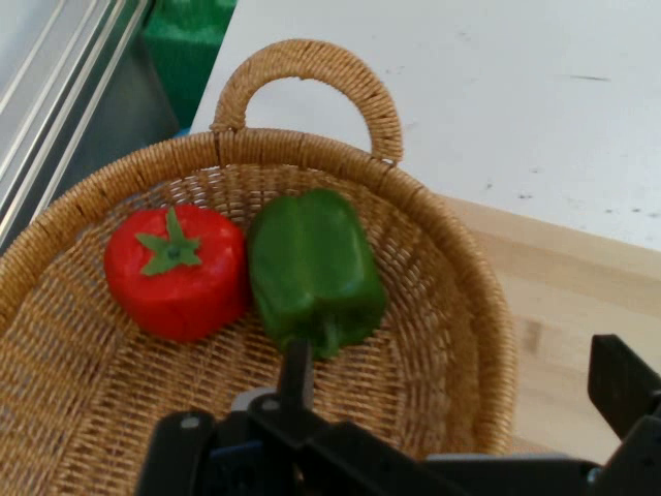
Prompt: Estimate, in the real 3D scene, the distance from the green pepper at (x=312, y=271) to the tomato at (x=176, y=271). In cm, please.
Response: 7.0 cm

Prompt: The green pepper: how wide in cm?
Response: 6.5 cm

Prompt: the tomato broader than 10 cm
Response: no

Prompt: Range to the tomato in cm?
Response: 32.0 cm

Prompt: Estimate depth: the green pepper. In cm, please.
Response: 31.1 cm

